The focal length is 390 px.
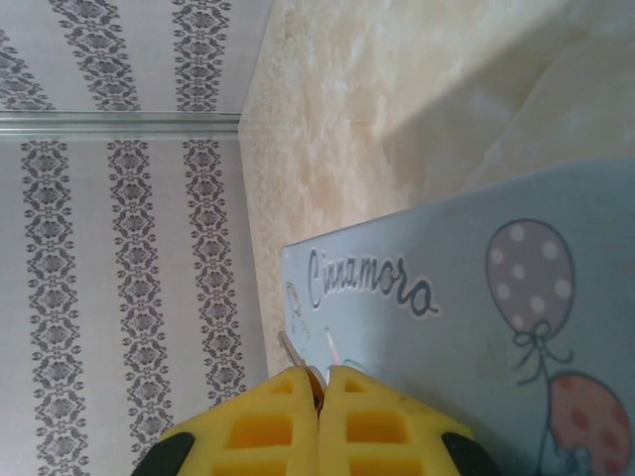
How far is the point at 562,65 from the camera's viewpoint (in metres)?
0.126

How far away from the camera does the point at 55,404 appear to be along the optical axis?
631mm

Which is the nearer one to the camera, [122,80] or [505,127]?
[505,127]

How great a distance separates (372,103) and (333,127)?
0.213ft

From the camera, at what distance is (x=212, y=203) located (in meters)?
0.760

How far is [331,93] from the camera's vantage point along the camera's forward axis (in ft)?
0.997

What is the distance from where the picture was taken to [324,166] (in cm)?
33.2

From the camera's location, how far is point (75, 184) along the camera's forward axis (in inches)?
27.15

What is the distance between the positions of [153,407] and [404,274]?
71.5 cm

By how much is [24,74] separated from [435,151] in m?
0.644

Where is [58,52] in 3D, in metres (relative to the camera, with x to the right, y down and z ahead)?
(-0.353, -0.259, 0.525)

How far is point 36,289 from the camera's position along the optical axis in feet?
2.120

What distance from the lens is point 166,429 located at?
2.213 feet

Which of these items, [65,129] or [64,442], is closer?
[64,442]

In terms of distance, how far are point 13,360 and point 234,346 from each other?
352 millimetres

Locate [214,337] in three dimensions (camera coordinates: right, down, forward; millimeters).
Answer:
(-191, 177, 724)

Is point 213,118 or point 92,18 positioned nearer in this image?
point 92,18

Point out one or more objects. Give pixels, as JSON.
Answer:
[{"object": "key", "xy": [289, 347]}]
